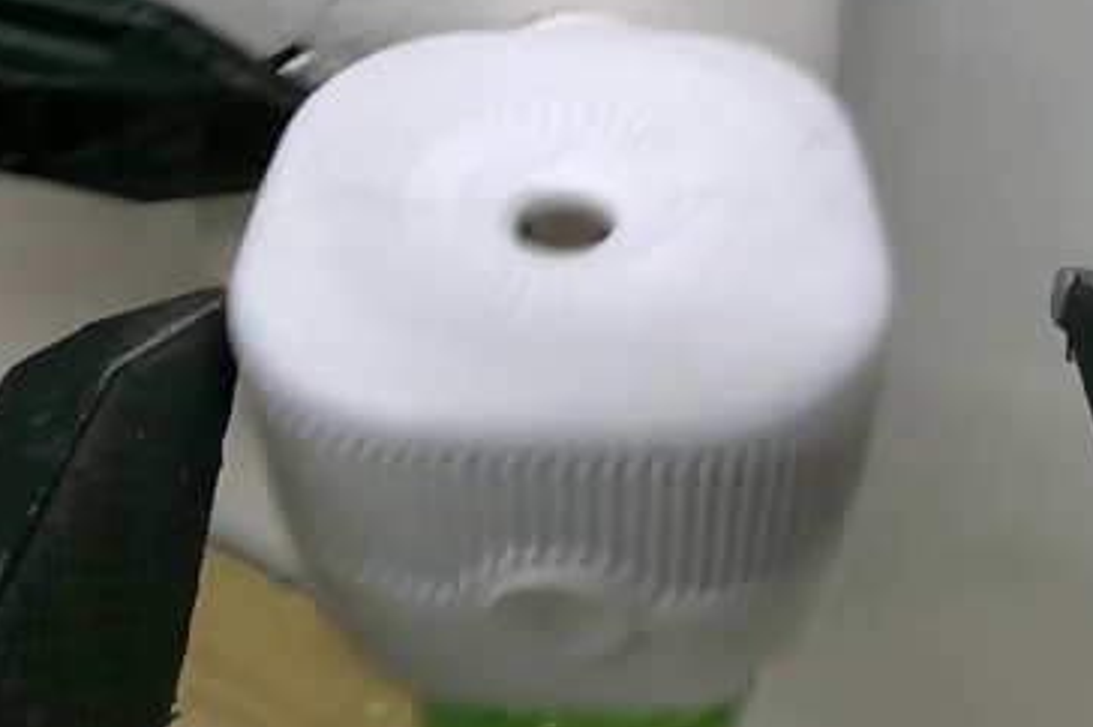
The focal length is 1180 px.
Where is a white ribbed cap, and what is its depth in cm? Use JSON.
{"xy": [560, 295], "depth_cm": 9.3}
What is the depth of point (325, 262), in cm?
9.6
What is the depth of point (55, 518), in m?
0.066
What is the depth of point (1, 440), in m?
0.070
